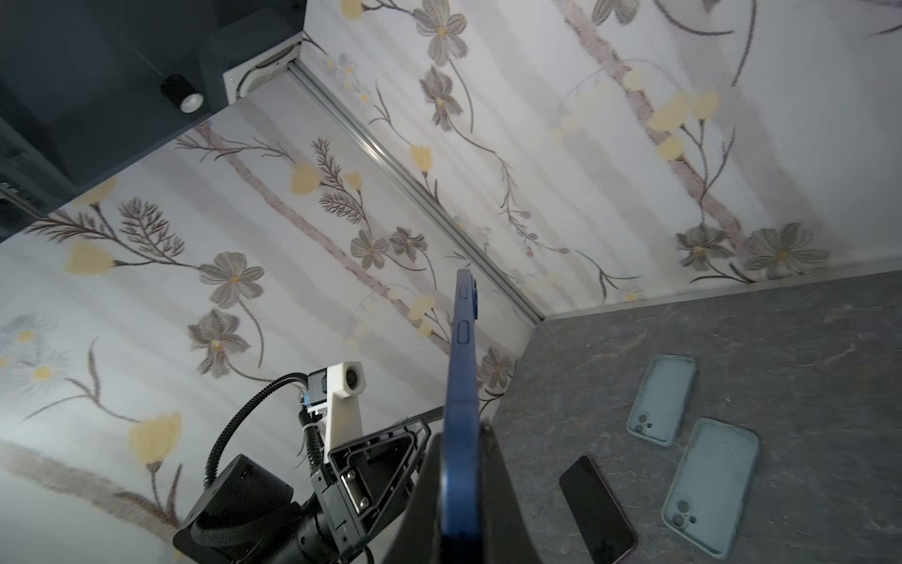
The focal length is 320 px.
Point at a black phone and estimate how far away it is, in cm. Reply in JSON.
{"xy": [606, 531], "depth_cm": 46.5}
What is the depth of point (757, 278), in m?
0.575
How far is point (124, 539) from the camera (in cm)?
52.1
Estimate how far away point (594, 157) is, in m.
0.595
